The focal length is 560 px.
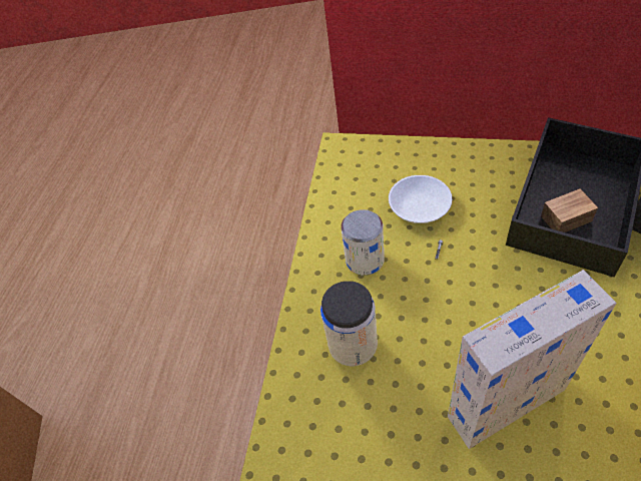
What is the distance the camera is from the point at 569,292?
66.6cm

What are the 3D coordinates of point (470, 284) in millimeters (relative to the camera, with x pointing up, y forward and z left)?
(-80, 1001, -275)

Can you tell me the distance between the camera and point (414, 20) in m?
1.259

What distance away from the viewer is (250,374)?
1805 millimetres

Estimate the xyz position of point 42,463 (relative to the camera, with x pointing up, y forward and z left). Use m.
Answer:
(-0.663, 1.714, 0.823)

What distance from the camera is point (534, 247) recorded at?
1.009 metres

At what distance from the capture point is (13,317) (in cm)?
205.4

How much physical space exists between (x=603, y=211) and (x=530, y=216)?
0.144 metres

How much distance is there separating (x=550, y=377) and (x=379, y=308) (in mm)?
329

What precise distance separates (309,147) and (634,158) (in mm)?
1504

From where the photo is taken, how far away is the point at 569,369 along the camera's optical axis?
2.540 ft

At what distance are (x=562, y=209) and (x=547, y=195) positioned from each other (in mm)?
83

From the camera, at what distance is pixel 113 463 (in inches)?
66.39

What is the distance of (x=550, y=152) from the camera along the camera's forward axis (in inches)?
46.14

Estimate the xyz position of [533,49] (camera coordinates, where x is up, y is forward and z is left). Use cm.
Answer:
(44.3, 126.0, -49.5)

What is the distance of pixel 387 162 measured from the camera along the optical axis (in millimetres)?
1212
